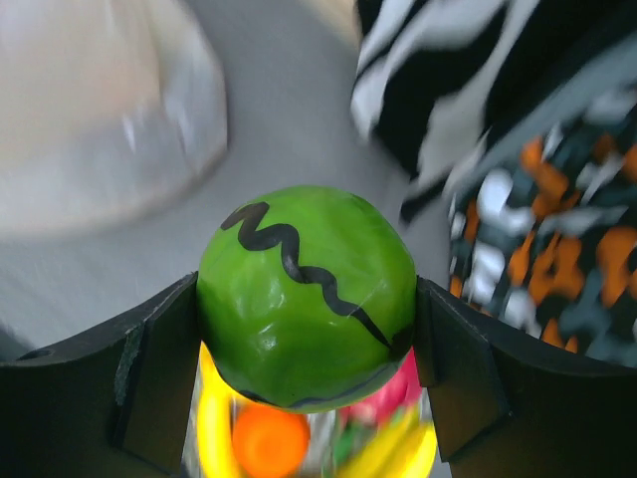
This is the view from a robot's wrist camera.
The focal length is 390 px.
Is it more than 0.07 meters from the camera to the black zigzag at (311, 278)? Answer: Yes
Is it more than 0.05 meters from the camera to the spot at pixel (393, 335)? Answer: Yes
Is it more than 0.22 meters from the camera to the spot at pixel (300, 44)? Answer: Yes
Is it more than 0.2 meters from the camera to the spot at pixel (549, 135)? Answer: Yes
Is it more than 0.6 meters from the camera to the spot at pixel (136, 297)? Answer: No
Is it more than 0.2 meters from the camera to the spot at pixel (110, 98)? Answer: Yes
